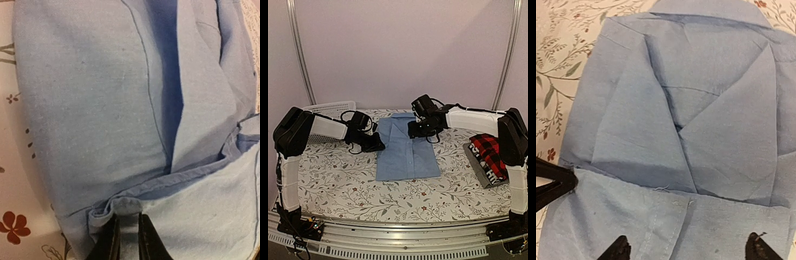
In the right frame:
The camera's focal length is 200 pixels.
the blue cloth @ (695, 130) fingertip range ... 4.4in.
